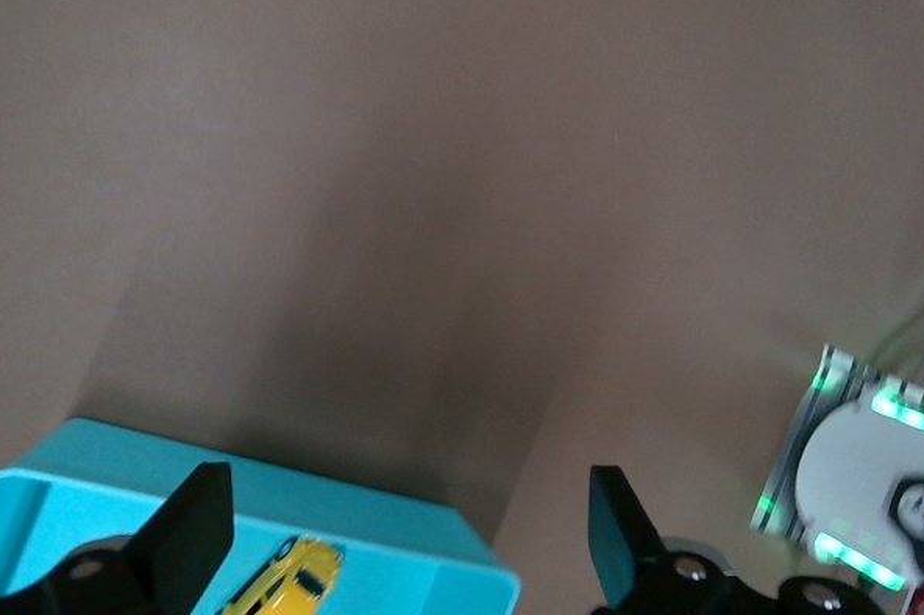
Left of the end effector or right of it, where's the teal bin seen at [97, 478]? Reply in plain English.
For the teal bin, it's left.
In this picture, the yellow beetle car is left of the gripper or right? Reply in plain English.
The answer is left.
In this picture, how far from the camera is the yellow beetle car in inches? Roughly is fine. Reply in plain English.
Somewhere near 16 inches.
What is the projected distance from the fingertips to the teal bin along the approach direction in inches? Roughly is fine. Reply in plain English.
Roughly 5 inches ahead of the tips.
